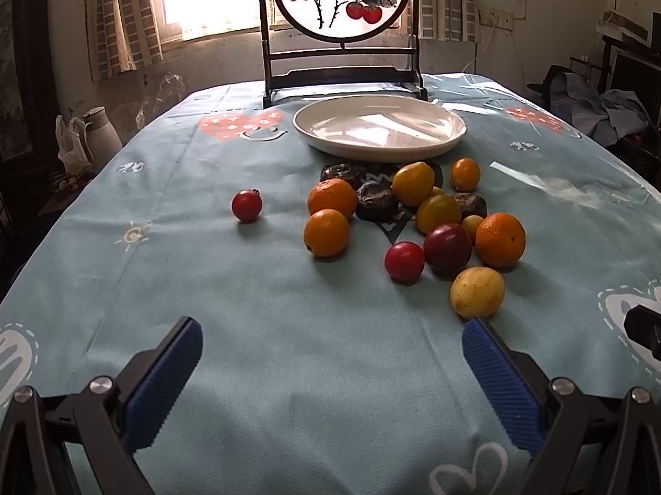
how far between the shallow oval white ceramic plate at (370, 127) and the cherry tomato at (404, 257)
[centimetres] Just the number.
31.5
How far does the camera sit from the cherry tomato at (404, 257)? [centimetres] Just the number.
23.2
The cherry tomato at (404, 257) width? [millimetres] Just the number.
30
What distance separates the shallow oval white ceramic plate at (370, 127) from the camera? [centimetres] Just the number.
49.1
